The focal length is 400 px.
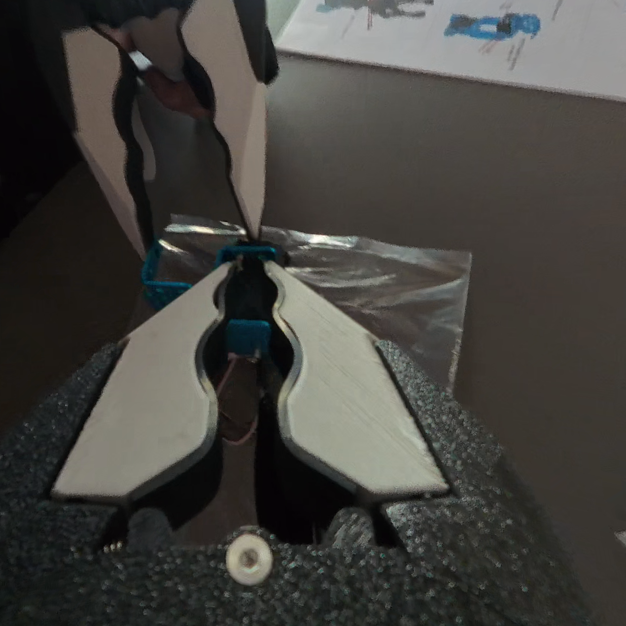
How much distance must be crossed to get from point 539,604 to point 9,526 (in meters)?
0.073

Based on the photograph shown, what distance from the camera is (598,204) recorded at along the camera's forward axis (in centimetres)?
22.5

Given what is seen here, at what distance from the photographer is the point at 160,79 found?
20.4cm

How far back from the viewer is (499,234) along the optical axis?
0.734 ft

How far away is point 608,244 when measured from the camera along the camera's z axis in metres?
0.218

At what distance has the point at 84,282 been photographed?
232 millimetres

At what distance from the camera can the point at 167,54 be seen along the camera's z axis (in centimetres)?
18.1

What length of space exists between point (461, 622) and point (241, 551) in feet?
0.088

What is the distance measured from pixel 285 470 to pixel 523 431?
15.1cm

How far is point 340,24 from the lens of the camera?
0.287m

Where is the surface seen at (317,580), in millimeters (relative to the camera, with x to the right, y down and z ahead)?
(0, 33, 51)

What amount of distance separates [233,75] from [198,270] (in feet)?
0.354

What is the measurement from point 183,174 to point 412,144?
0.146 metres

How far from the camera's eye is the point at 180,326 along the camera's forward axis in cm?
9.5

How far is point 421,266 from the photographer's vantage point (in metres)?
0.221

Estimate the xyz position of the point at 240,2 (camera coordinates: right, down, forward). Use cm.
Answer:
(-3.1, -12.5, 15.4)

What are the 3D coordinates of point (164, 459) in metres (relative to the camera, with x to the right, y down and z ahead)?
(-0.026, 0.025, 0.066)

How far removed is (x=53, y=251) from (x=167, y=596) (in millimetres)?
264
